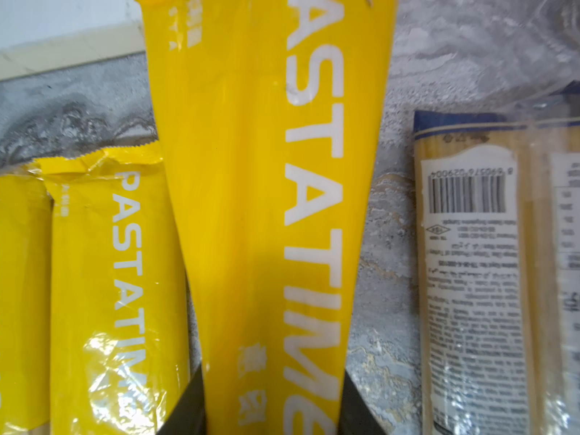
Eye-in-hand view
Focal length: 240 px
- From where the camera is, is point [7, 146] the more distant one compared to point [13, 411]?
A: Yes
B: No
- A
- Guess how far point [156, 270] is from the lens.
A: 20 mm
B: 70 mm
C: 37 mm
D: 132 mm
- D
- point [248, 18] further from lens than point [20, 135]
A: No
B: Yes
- A
